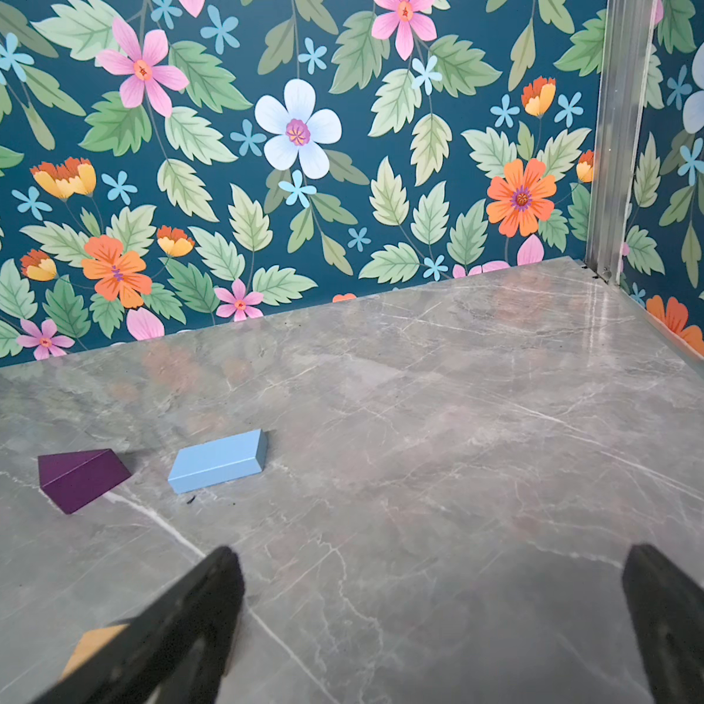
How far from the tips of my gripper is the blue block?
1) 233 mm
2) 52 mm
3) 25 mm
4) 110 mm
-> 1
